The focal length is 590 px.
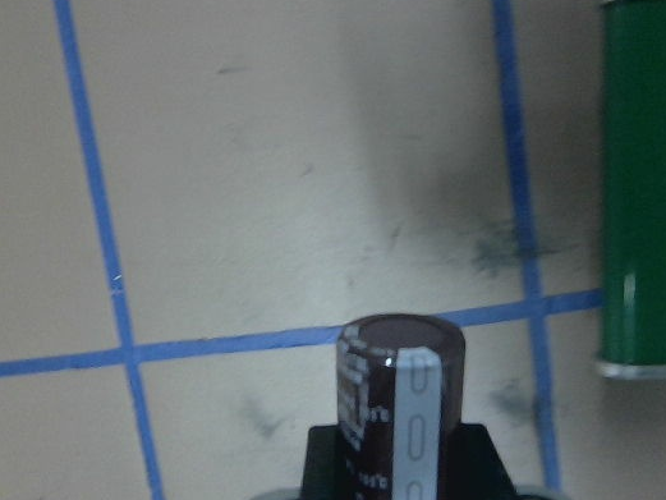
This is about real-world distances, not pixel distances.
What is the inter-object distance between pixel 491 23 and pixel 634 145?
95 millimetres

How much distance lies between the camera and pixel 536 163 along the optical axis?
1.011 feet

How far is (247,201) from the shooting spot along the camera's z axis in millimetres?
337

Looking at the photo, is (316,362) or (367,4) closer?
(367,4)

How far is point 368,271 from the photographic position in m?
0.332

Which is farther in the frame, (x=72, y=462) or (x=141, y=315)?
(x=72, y=462)

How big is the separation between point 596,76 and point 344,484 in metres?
0.248

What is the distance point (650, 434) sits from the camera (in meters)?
0.321

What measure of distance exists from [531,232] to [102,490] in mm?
309

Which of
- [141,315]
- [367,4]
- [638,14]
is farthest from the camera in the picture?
[141,315]

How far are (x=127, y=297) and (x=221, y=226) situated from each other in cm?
7.4

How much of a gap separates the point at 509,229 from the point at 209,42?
0.193 meters

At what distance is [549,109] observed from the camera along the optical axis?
303mm

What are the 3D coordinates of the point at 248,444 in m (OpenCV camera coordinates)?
(-0.051, 0.118, 0.361)

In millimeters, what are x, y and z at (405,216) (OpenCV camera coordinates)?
(40, -18, 324)

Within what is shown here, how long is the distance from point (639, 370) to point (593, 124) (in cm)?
12.5

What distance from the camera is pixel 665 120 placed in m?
0.260

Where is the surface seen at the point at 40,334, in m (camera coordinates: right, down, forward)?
(-0.181, 0.052, 0.372)

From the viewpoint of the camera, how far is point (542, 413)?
329 mm

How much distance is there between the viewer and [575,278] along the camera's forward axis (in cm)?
31.4

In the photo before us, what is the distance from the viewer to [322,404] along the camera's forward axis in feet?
1.145

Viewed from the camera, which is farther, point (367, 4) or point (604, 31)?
point (367, 4)

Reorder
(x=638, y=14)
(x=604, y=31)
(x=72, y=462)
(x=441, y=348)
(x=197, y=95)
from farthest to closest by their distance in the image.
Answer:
1. (x=72, y=462)
2. (x=197, y=95)
3. (x=604, y=31)
4. (x=638, y=14)
5. (x=441, y=348)
